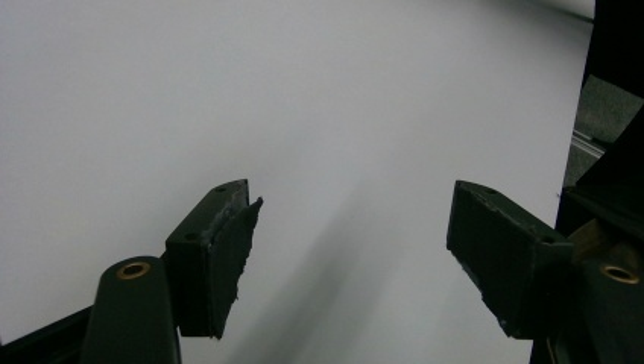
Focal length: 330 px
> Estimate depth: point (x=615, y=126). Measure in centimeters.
About 131 cm.
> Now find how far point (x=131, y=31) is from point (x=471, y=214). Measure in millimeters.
Straight line: 260 mm.
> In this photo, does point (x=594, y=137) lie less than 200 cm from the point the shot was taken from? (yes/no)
Yes
